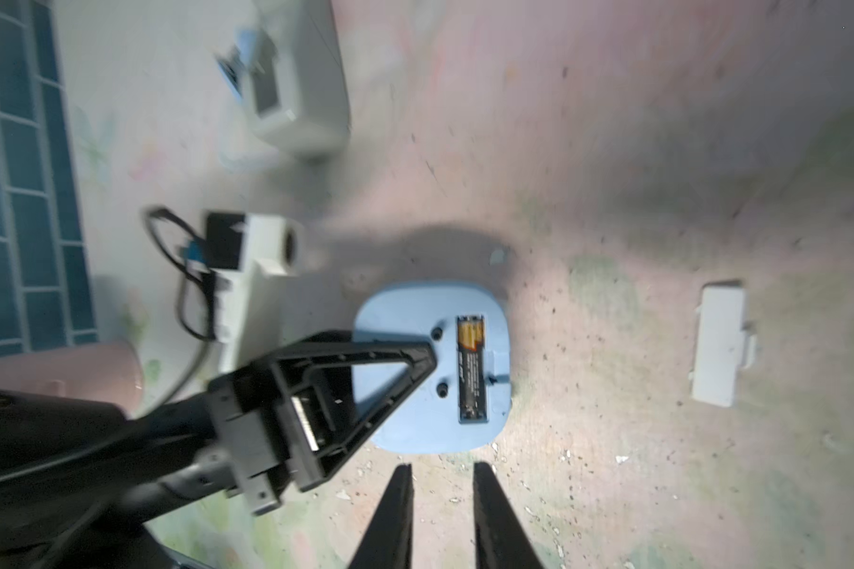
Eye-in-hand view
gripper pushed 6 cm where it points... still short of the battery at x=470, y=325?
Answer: yes
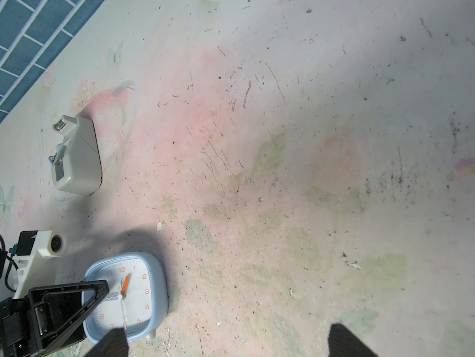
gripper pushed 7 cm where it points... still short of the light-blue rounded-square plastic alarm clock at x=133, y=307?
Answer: yes
